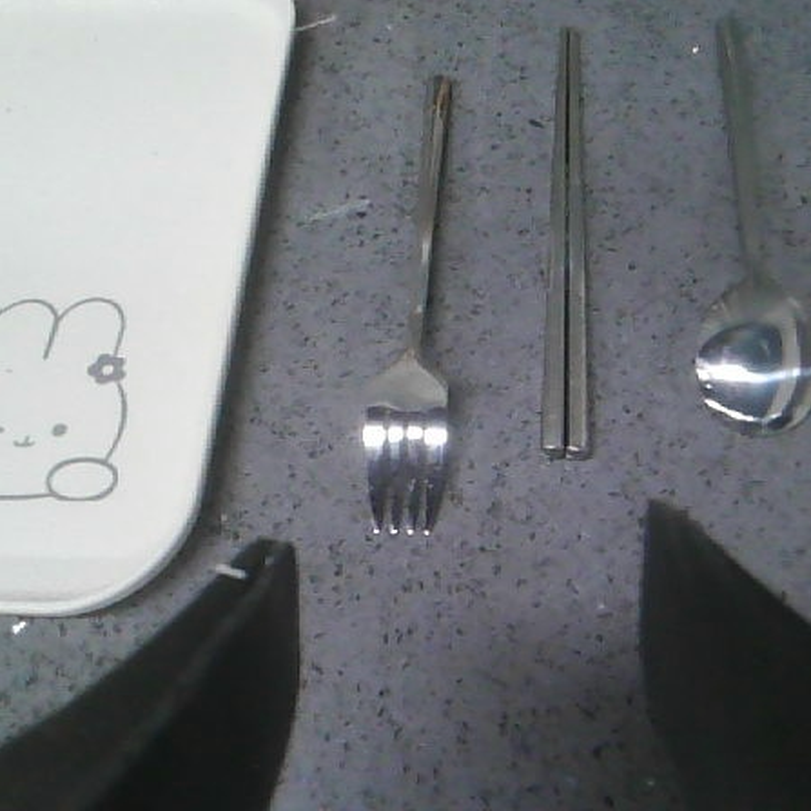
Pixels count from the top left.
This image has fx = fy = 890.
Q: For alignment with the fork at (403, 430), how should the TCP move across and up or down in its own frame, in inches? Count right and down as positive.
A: [-0.8, 1.7]
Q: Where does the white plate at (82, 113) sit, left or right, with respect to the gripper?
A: left
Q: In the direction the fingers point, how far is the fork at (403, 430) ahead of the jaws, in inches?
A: 5.7
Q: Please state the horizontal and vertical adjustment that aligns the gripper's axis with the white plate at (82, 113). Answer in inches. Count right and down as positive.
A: [-5.8, -1.4]
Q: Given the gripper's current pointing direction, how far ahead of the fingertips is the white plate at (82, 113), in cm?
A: 25.5
